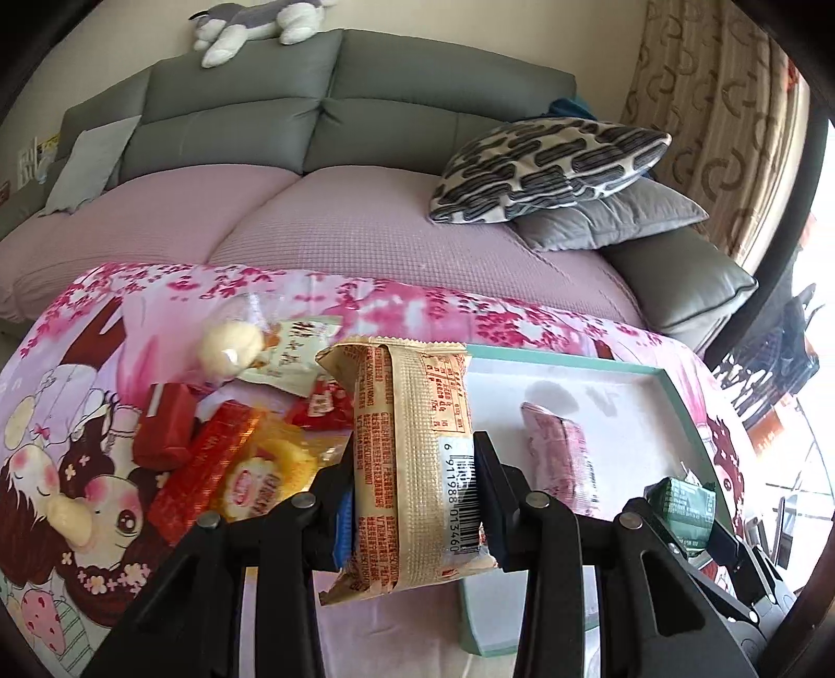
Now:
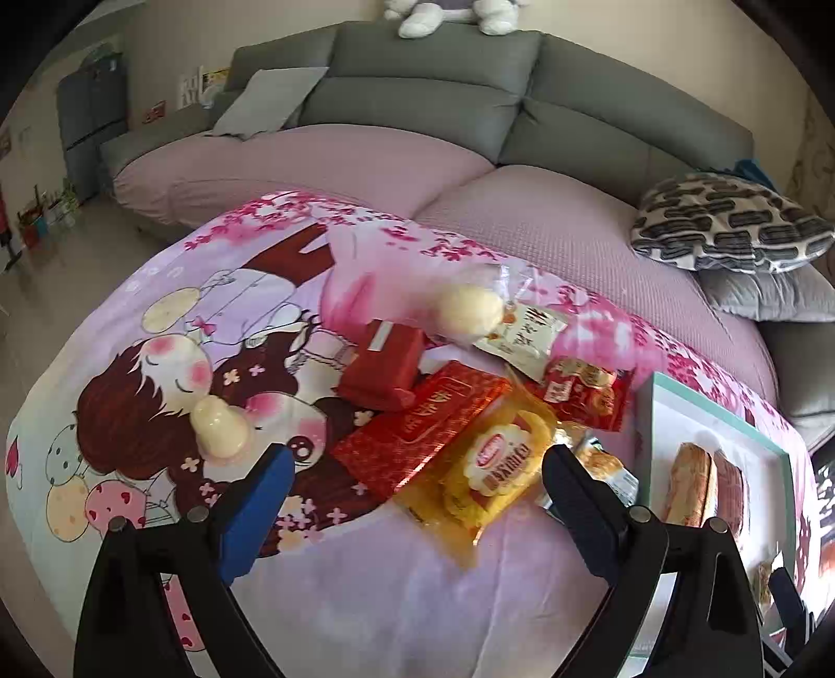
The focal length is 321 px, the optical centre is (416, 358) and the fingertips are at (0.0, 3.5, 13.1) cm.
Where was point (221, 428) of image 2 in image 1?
[70, 521]
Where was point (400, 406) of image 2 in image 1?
[179, 461]
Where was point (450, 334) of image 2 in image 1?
[215, 377]
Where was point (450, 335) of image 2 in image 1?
[216, 378]
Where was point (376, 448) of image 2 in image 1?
[170, 506]
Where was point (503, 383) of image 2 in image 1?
[254, 414]
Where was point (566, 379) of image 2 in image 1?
[326, 389]
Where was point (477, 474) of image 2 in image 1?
[240, 512]
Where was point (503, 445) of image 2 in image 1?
[253, 480]
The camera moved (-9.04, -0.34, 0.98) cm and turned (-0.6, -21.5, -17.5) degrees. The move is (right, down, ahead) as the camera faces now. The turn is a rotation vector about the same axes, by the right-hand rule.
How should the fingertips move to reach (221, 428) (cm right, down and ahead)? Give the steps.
Same point in image 1: (70, 521)
Lens distortion: too large to triangulate
Depth by eye ≈ 17.0 cm
Right of the camera ≈ -12.1 cm
Down from the camera ≈ 4.3 cm
Offset = (right, down, depth) − fingertips = (-12.1, 4.3, 17.0) − (0.0, 3.5, 13.1) = (-12.1, 0.8, 3.9) cm
Would closing now pinch that exact spot? no
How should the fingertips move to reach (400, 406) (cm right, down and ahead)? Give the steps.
Same point in image 1: (179, 461)
Lens distortion: too large to triangulate
Depth by eye ≈ 20.1 cm
Right of the camera = (x − centre x) × depth / focal length = (400 − 416) × 20.1 / 321 = -1.0 cm
Down from the camera = (y − centre y) × depth / focal length = (406 − 358) × 20.1 / 321 = 3.0 cm
Offset = (right, down, depth) − fingertips = (-1.0, 3.0, 20.1) − (0.0, 3.5, 13.1) = (-1.0, -0.5, 7.0) cm
Would closing now pinch that exact spot? no
